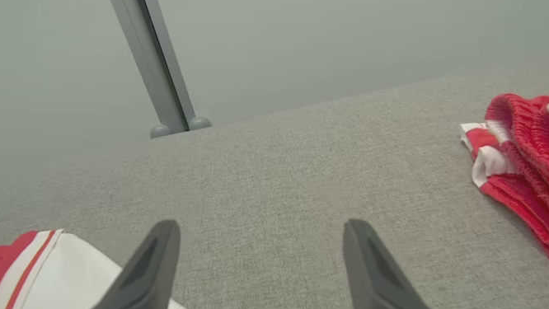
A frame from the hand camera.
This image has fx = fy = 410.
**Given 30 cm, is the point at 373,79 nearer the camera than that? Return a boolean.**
false

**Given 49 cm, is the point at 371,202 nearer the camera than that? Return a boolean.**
true

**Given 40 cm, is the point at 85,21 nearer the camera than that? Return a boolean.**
false

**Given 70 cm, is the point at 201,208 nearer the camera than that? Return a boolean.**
true

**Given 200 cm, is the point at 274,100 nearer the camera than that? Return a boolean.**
true

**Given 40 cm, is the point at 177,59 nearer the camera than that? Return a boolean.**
false

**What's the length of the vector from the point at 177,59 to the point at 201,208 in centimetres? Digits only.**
47.5

